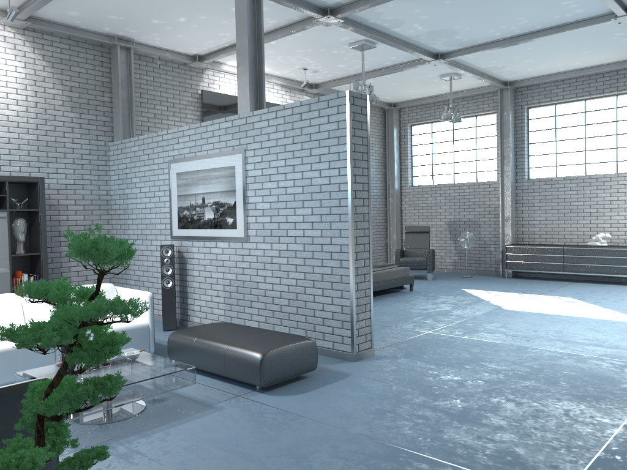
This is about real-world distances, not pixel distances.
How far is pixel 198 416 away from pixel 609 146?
9.60m

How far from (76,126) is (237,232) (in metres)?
3.29

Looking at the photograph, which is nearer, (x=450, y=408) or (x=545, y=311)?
(x=450, y=408)

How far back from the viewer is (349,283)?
5.03m

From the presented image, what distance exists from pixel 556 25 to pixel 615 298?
415cm

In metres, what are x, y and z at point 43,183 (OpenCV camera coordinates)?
(-3.34, -0.63, 6.73)

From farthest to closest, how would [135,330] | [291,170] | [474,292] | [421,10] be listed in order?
[474,292] > [421,10] > [291,170] > [135,330]

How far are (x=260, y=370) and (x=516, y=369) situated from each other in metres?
2.23

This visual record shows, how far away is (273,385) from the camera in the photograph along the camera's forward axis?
4381mm

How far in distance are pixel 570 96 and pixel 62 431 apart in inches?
432

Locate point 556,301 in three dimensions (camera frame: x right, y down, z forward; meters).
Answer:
(3.63, 0.99, 8.12)

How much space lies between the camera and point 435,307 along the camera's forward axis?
25.7 feet

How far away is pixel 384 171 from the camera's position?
13167mm

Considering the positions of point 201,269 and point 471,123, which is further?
point 471,123

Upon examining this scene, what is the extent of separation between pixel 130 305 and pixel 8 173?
6316mm

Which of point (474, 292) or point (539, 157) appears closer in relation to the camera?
point (474, 292)

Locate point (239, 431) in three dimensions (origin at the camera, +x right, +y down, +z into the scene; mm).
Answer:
(-472, 1255, 3471)

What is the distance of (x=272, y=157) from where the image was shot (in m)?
5.67

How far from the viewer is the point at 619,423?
3458 mm

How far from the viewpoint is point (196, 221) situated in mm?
6584

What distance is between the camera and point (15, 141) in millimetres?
7044

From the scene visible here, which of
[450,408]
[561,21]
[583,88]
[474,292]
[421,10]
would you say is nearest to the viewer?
[450,408]

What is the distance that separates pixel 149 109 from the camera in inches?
333
